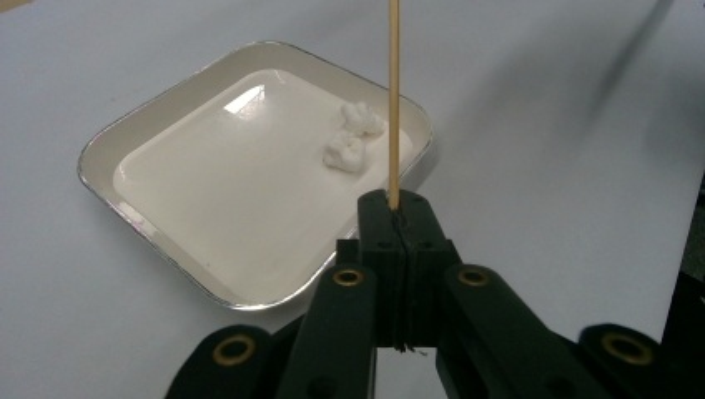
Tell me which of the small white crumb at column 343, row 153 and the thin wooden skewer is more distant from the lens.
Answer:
small white crumb
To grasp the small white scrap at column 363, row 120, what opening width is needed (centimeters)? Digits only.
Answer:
2.0
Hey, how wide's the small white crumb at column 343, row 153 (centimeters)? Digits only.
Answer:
2.0
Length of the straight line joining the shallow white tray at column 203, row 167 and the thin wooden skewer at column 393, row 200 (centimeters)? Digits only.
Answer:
14.5
